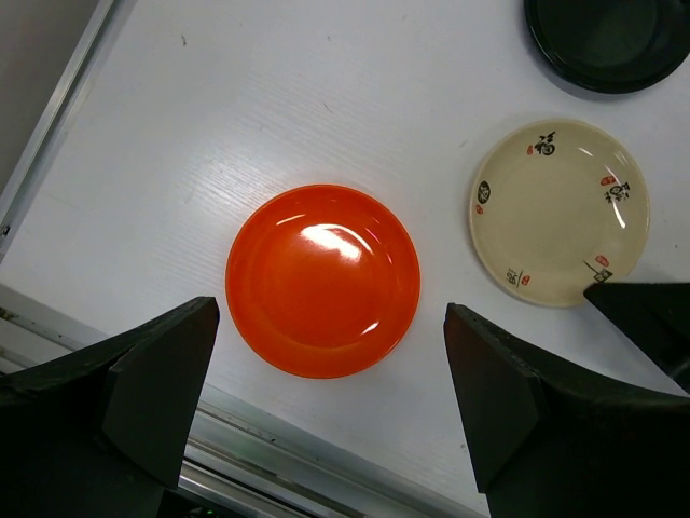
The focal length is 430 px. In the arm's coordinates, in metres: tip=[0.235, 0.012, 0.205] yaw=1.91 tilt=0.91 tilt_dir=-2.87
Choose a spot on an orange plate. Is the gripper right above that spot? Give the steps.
Orange plate: at (322, 280)
Going straight down, the gripper lands at: (319, 290)
Offset right in the image ≈ 0.002 m
Offset up in the image ≈ 0.009 m
Image right, in the arm's axes = (cos(yaw), sin(yaw)) = (cos(1.91), sin(1.91)) = (-0.333, 0.943)
Image up, in the arm's axes = (-sin(yaw), cos(yaw)) = (-0.943, -0.333)
Move = offset right × image right + offset up × image up = 0.002 × (-0.333, 0.943) + 0.009 × (-0.943, -0.333) = (-0.009, -0.001) m
New position = tip + move = (0.235, 0.012) + (-0.009, -0.001) = (0.226, 0.011) m
Distance to move = √((-0.009)² + (-0.001)²) = 0.009 m
Lined up (within 0.02 m)? 0.009 < 0.02, so yes
